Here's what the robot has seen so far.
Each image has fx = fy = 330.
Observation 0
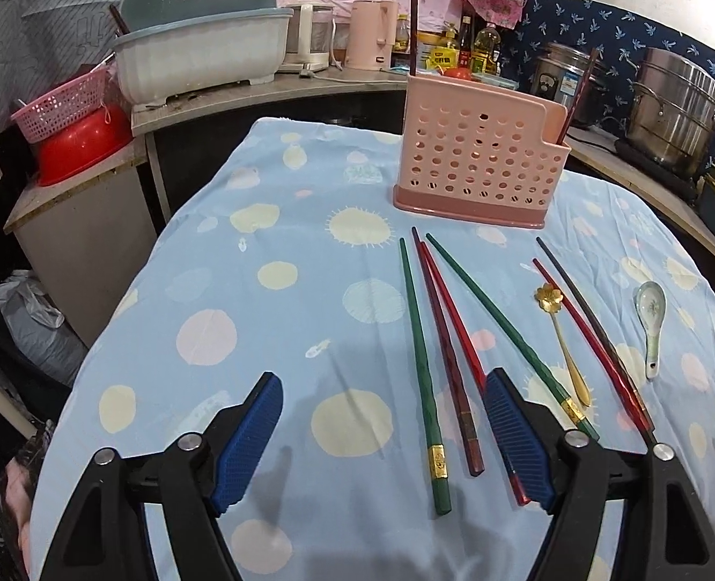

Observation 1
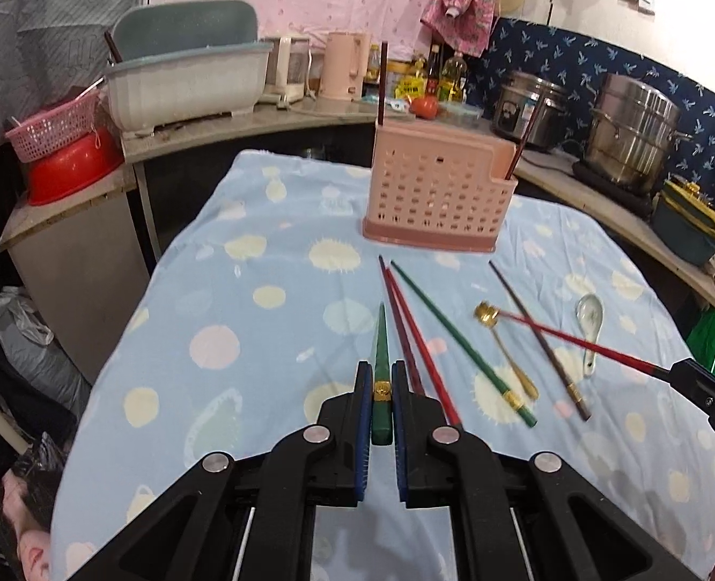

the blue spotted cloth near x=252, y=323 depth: 11 in
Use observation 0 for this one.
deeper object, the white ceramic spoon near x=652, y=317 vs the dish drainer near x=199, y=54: the dish drainer
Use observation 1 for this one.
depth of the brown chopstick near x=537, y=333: 12 in
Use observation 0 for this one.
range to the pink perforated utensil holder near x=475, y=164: 12 in
